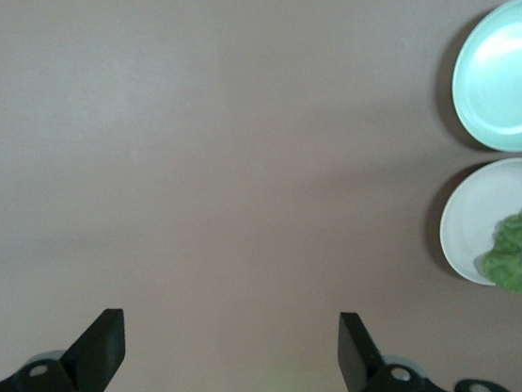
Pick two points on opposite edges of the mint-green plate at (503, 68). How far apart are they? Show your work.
Actual size ≈ 18.8 cm
Edges: (502, 5), (502, 150)
Apparent size = 150 − 5 = 145 px
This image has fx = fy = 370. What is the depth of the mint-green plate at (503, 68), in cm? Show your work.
Depth = focal length × actual size ÷ apparent size = 370 × 18.8 ÷ 145 = 48.0 cm
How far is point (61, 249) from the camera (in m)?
0.57
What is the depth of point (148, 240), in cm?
57.0
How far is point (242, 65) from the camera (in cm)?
50.1
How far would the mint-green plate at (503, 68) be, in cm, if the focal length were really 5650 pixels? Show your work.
Depth = focal length × actual size ÷ apparent size = 5650 × 18.8 ÷ 145 = 732.6 cm
